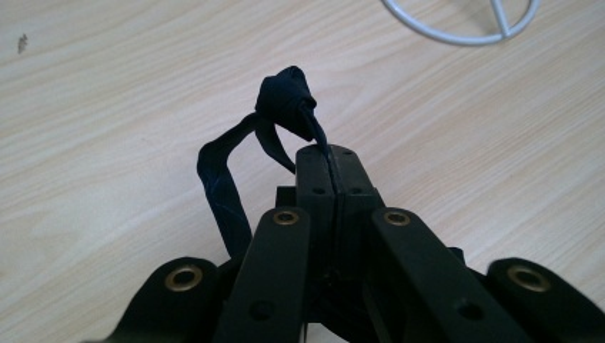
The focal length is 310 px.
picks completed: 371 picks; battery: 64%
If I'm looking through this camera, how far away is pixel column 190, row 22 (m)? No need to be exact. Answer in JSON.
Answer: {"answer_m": 0.23}
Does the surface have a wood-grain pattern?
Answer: Yes, it does.
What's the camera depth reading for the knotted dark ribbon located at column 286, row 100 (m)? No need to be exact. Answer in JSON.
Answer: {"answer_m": 0.12}
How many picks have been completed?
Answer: 371 picks have been completed.
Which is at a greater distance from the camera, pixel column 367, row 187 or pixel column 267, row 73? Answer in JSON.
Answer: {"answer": "pixel column 267, row 73"}
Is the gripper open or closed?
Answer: The gripper is closed.
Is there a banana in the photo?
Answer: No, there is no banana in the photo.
